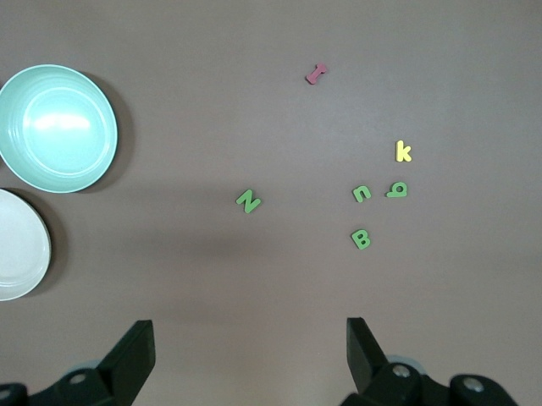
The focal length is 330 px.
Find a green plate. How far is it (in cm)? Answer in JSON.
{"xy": [57, 117], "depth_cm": 52.8}
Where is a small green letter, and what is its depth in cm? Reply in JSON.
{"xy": [360, 237], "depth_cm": 55.1}
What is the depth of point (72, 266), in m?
0.576
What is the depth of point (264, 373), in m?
0.599
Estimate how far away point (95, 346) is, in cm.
60.1
